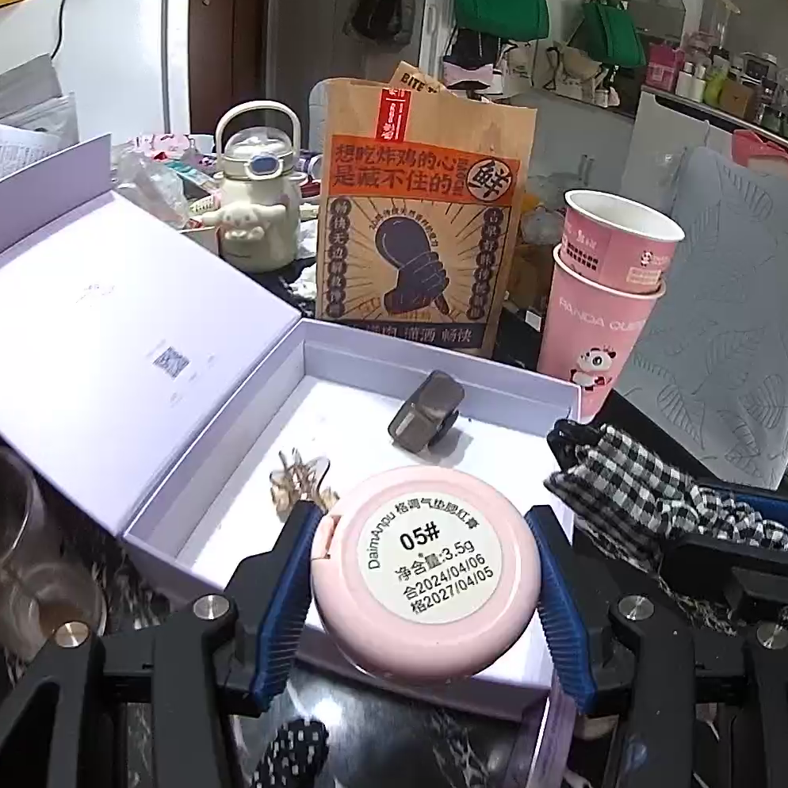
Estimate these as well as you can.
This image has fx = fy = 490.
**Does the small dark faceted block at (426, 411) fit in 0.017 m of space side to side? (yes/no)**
no

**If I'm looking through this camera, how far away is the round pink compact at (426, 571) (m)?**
0.092 m

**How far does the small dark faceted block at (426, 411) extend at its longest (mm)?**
63 mm

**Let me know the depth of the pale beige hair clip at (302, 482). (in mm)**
283 mm

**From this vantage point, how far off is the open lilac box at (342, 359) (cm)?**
39.0 cm

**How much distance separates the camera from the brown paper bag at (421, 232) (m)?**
0.355 m

